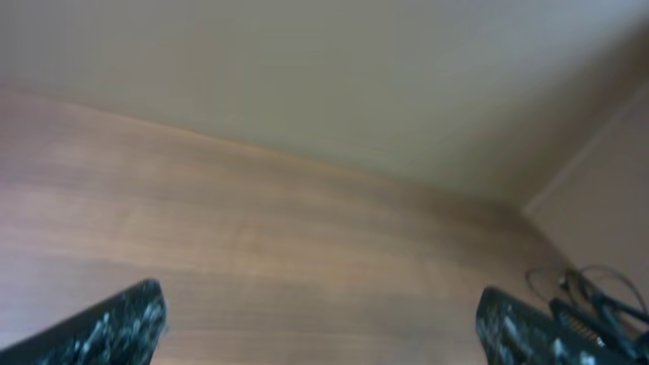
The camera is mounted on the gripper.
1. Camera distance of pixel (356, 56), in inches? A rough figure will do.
28in
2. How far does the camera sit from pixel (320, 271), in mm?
541mm
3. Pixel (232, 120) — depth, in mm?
749mm
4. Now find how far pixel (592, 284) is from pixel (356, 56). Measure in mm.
864mm
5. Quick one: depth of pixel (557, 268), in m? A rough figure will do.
0.86m
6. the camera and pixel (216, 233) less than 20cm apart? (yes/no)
No
